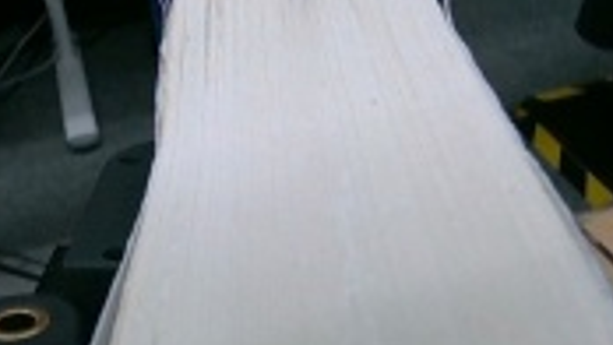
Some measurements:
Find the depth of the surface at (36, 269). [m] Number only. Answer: 1.32
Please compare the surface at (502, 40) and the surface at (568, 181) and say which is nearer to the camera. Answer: surface at (568, 181)
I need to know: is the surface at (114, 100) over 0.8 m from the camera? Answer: Yes
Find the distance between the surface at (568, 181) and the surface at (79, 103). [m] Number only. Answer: 1.03
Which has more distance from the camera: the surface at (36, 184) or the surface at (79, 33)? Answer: surface at (79, 33)
